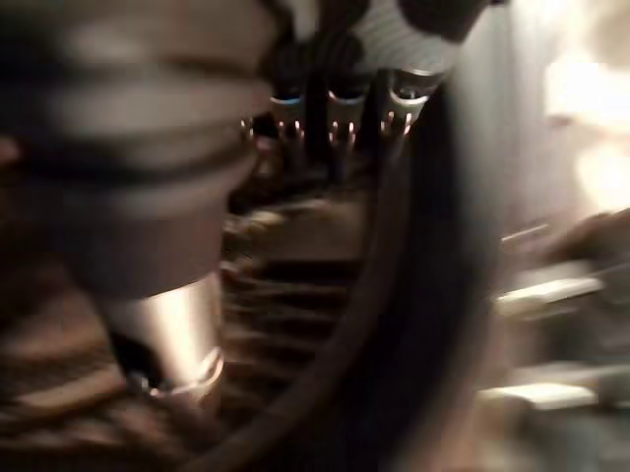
Is the point at (138, 34) nearer to the camera than the point at (75, 453), or the other way round? Tell me briefly.
That's the point at (138, 34).
Need depth of the point at (46, 372) from the camera. Tell me briefly.
I'd estimate 11.5 cm.
Depth of the point at (242, 133) from the viewer? Tell me briefly.
That's 6.2 cm.
From where this photo was taken, how far away is the point at (54, 380)? Tell me briefly.
It's about 11.5 cm away.
how far away is the point at (606, 378) from the camera in this shot
Tell me briefly.
I'd say 17.4 cm.
What's the distance to the point at (350, 44) from the camera position? Tell me briefly.
Roughly 6.5 cm.
